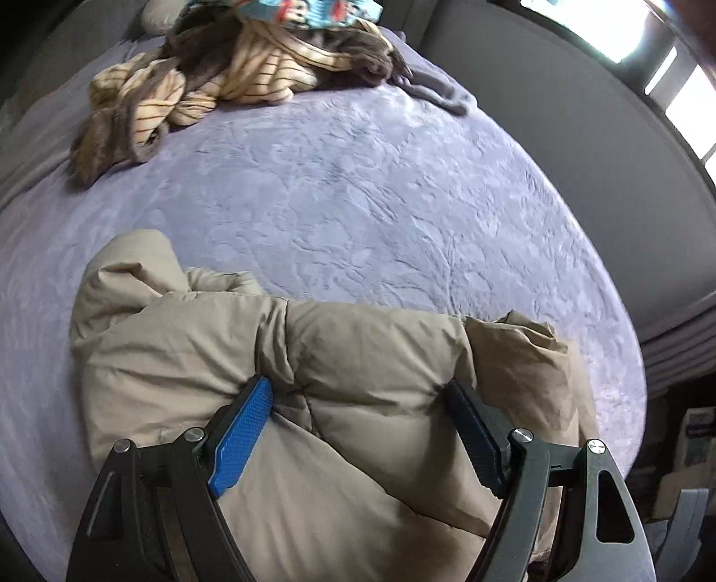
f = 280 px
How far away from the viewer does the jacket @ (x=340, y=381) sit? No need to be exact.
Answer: Roughly 12 centimetres.
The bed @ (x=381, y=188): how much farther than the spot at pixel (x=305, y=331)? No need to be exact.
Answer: The bed @ (x=381, y=188) is farther by 17 centimetres.
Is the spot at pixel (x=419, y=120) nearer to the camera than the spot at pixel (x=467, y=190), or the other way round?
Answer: The spot at pixel (x=467, y=190), I think.
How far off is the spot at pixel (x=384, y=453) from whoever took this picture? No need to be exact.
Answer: It's 11 centimetres away.
